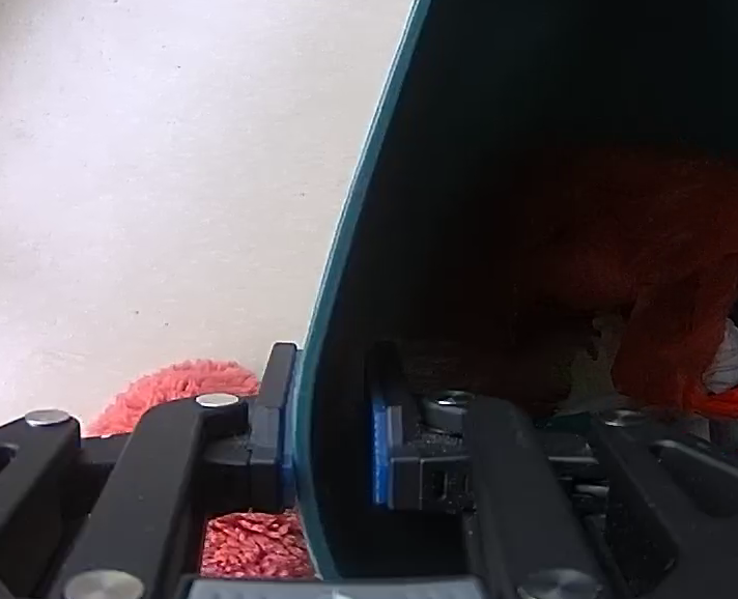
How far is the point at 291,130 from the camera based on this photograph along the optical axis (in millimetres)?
425

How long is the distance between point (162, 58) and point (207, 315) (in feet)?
0.52

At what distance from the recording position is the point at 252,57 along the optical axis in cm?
43.5

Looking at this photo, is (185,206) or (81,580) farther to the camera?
(185,206)

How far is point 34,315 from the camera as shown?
16.00 inches

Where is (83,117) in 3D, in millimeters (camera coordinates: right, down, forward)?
(-168, -104, 429)

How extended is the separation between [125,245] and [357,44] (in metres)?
0.17

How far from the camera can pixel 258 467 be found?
0.11 metres

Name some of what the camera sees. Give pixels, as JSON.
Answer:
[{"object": "red plastic bag", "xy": [725, 275]}, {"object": "fluffy red slipper", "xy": [186, 389]}]

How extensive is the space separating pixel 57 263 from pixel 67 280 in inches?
0.46

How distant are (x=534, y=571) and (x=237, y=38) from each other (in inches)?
16.51

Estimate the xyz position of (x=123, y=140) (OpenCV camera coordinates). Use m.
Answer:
(-0.140, -0.089, 0.426)

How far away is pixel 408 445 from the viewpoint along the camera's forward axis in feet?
0.36

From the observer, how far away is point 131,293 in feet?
1.34

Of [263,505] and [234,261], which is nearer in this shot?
[263,505]

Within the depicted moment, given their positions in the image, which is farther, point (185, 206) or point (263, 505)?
point (185, 206)

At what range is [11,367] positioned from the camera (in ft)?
1.31

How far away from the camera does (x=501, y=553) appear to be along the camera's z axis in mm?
73
